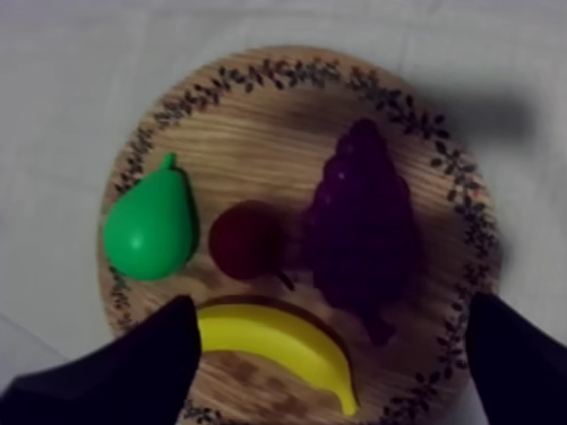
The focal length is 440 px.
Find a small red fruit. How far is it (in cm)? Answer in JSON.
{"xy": [247, 240], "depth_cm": 26.3}
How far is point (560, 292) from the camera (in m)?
0.267
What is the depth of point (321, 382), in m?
0.266
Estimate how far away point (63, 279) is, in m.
0.348
